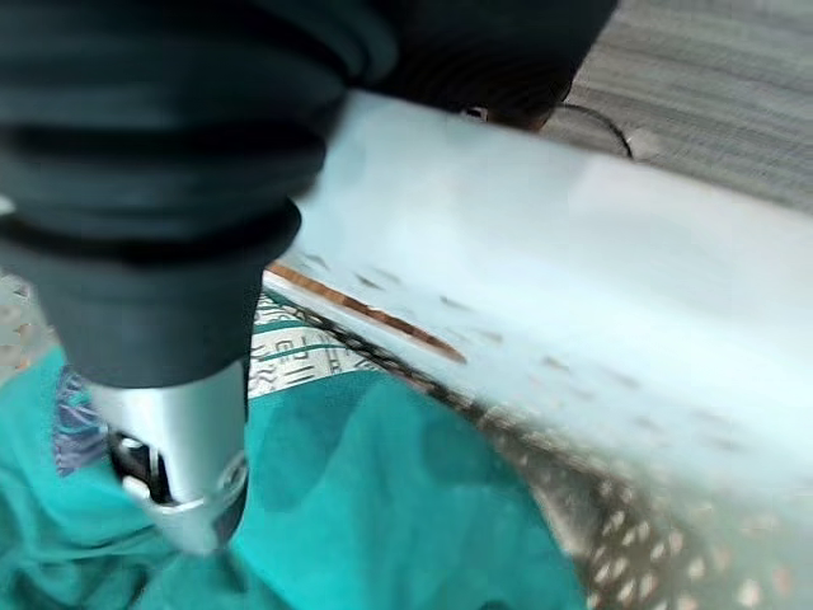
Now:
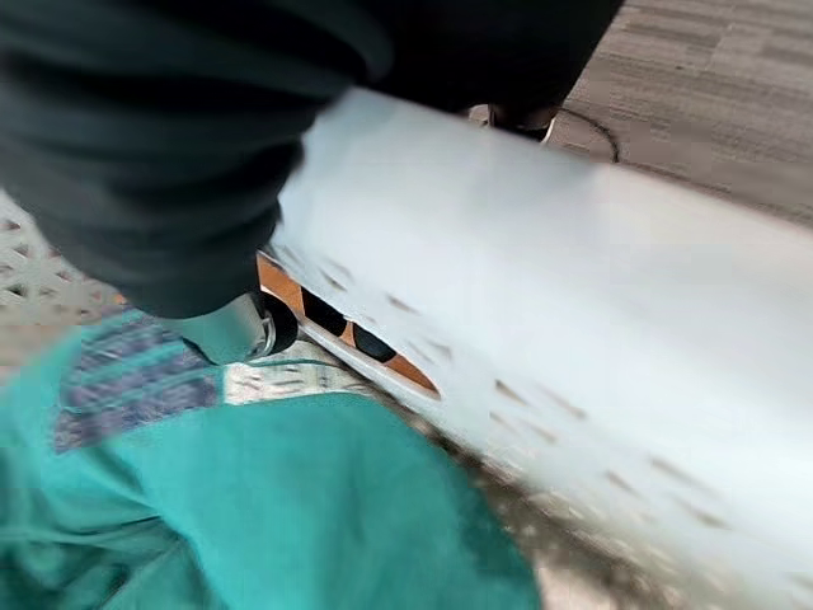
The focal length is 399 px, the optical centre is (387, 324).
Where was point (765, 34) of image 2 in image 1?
out of view
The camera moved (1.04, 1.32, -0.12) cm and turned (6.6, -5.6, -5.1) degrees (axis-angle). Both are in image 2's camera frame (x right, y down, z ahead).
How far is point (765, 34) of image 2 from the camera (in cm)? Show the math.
Same point in image 1: out of view, so can't triangulate
Depth by eye ≈ 59.9 cm
